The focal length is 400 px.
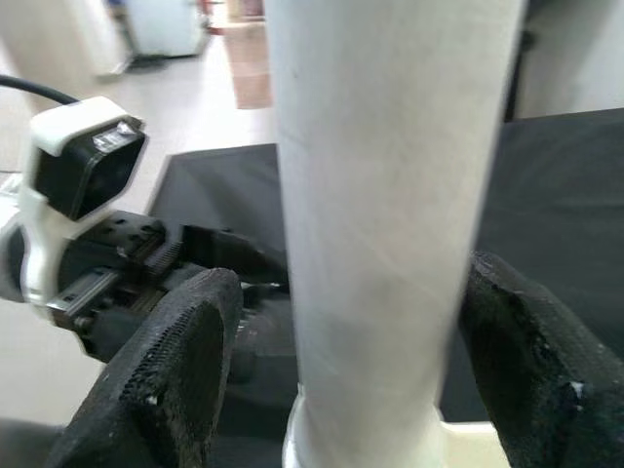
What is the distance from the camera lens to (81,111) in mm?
166

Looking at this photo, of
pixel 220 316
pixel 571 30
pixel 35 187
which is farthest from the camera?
pixel 571 30

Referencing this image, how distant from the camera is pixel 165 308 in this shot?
7.7 centimetres

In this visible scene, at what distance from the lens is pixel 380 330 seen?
7.0 cm

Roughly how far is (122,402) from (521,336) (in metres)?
0.064

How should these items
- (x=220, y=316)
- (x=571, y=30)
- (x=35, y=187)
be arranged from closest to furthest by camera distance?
(x=220, y=316) < (x=35, y=187) < (x=571, y=30)

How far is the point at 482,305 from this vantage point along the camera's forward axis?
0.254 ft

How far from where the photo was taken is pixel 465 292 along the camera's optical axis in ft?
0.260

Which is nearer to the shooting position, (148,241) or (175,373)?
(175,373)

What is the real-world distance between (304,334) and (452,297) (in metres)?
0.029

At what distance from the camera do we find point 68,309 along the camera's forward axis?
0.166 metres

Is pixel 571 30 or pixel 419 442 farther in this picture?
pixel 571 30

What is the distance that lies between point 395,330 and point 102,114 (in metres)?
0.163

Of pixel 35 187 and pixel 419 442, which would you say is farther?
pixel 35 187

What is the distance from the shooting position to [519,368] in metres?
0.067

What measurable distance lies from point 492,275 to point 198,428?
0.063 meters

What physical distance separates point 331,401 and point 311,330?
18 millimetres

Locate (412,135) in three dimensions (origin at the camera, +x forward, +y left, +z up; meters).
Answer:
(0.052, -0.013, 0.013)

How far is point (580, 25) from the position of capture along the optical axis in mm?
824

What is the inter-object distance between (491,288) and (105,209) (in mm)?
187

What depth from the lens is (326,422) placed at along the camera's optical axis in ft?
0.280

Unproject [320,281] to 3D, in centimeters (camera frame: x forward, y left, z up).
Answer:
(6.9, -0.1, -0.9)

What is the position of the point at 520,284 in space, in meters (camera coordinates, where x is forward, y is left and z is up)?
(0.076, -0.040, -0.010)
